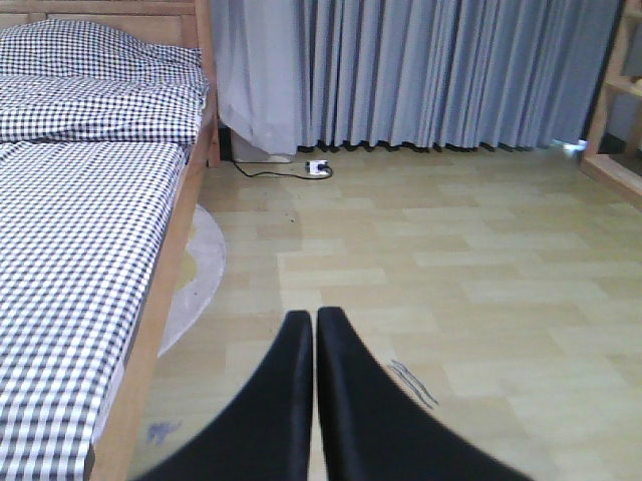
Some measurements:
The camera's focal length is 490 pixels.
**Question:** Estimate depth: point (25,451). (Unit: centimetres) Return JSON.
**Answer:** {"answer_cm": 63.2}

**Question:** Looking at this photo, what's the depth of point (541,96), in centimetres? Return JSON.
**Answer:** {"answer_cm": 289.3}

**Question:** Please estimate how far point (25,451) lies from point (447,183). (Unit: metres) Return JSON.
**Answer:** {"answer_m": 2.064}

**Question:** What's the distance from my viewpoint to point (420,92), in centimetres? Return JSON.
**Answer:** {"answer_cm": 284.3}

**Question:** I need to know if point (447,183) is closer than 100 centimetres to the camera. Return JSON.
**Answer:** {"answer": false}

